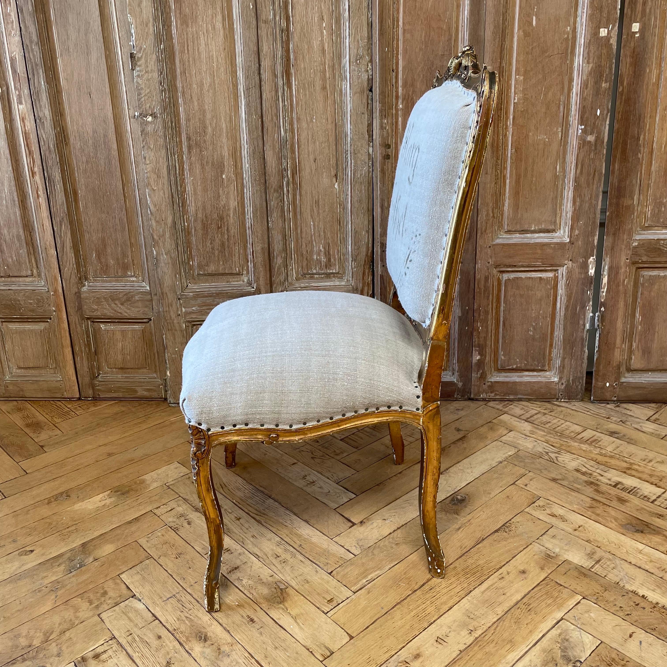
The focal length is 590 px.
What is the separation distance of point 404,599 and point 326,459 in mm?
560

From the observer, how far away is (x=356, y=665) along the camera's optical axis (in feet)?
3.45

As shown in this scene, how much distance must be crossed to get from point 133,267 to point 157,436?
0.57 meters

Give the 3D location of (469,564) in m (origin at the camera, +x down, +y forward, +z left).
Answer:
(0.50, 1.28, -0.29)

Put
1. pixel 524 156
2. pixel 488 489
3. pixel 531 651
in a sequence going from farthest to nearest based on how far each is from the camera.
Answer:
1. pixel 524 156
2. pixel 488 489
3. pixel 531 651

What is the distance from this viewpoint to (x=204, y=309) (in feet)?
6.44

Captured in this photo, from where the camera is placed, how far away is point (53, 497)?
156cm

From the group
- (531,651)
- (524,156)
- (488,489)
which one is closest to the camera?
(531,651)

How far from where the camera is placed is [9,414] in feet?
6.63

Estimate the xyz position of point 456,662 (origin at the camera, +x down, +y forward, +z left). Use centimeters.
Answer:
(59, 105, -22)

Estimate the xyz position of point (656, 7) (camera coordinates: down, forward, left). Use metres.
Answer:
(-0.91, 1.66, -0.91)

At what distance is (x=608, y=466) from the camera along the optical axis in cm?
163

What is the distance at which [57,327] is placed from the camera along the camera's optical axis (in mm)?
2045

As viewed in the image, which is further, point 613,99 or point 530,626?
point 613,99

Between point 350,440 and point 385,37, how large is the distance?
120 centimetres

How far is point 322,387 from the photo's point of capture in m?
1.09

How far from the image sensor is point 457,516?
4.71 ft

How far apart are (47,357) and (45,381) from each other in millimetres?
89

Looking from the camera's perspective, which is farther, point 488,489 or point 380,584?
point 488,489

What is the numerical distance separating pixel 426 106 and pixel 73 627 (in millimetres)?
1282

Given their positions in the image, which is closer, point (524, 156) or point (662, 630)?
point (662, 630)

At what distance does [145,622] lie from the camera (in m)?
1.16

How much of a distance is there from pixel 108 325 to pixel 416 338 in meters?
1.24
